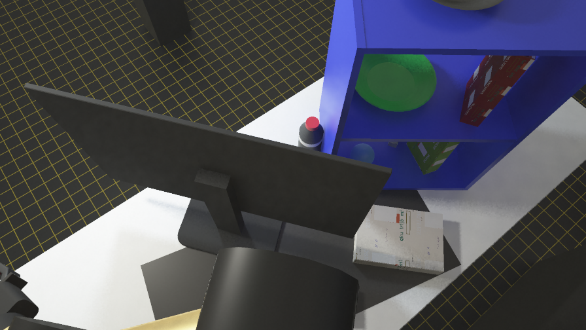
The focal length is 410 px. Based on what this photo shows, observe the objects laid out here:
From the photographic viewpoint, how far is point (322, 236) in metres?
0.92

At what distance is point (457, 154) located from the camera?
3.290 ft

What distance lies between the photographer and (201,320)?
9.75 inches

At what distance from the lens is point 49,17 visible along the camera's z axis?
2114mm

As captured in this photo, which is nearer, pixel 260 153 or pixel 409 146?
pixel 260 153

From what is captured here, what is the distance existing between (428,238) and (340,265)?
7.90 inches

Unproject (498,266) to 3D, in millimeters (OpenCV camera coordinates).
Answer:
(819, 403, 1621)

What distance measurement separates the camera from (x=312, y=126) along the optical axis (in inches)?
35.16

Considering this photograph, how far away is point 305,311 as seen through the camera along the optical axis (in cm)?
23.0

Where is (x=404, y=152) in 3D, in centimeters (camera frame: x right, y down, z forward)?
(27.4, -3.1, 100.1)

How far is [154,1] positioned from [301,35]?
728 mm

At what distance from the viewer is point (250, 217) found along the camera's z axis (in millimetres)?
922

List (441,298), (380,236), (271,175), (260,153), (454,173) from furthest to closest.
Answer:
(441,298), (454,173), (380,236), (271,175), (260,153)

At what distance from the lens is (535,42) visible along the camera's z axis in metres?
0.53

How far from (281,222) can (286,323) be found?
69.6 centimetres

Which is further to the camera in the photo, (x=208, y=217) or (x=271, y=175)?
(x=208, y=217)

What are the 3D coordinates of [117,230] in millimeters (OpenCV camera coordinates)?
(-393, 147, 912)

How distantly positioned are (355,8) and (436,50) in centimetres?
12.1

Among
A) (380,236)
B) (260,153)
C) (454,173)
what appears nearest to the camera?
(260,153)

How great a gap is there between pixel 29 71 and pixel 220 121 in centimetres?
97.5

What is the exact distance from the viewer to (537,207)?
5.679 ft

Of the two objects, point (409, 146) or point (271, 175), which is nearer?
point (271, 175)

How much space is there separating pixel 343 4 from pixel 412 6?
0.12m
